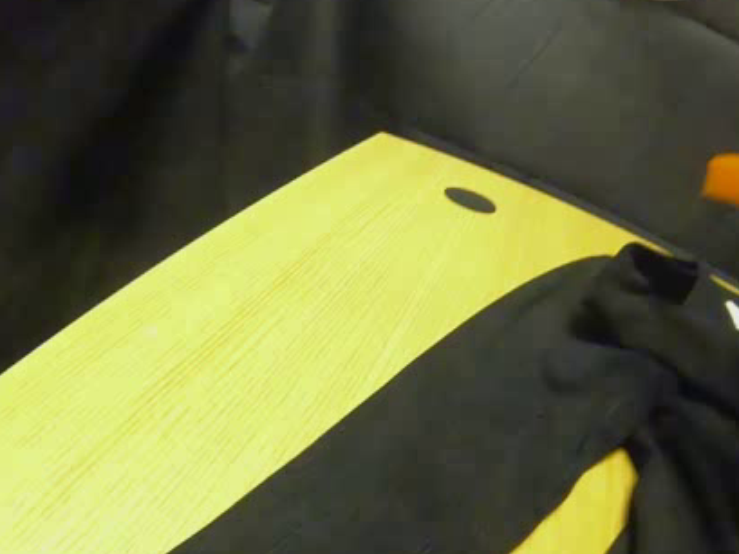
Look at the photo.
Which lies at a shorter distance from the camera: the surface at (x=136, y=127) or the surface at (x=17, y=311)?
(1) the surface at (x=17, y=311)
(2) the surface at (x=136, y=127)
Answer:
(1)
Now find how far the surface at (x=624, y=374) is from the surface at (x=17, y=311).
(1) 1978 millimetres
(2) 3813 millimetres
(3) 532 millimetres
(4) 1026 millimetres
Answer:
(3)
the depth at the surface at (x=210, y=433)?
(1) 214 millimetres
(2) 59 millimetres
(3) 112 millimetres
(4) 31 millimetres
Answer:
(1)
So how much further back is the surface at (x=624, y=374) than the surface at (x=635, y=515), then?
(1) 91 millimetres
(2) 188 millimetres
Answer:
(1)
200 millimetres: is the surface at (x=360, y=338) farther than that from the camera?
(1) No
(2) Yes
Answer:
(2)
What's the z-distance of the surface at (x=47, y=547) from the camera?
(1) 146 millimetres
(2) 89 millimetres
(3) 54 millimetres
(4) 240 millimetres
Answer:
(1)
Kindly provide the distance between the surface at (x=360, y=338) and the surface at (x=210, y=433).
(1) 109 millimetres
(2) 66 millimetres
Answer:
(1)
